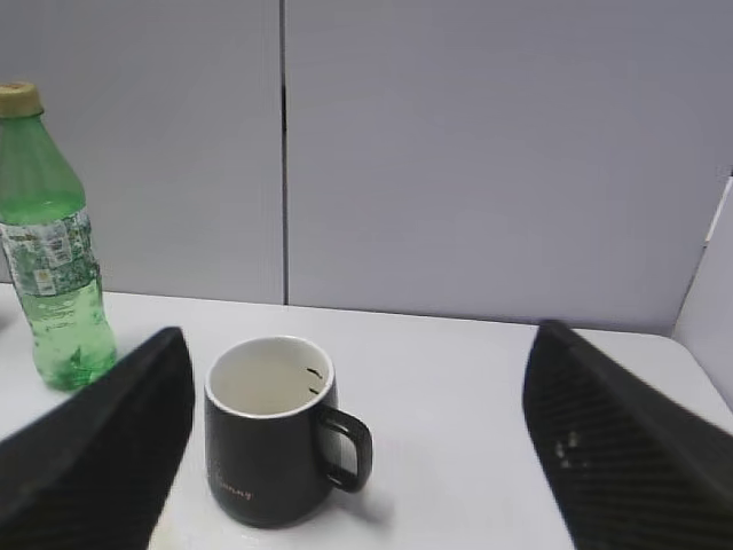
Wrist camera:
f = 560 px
Query: The squat black ceramic mug: how far in front of the fingers, along the direction the hand points?
Result: 15 cm
Query: Lateral offset direction of the squat black ceramic mug relative to the TCP: left or right?
Result: left
Query: Please report the up or down distance, in the wrist camera image, between the gripper's pointing line and the squat black ceramic mug.
Result: down: 15 cm
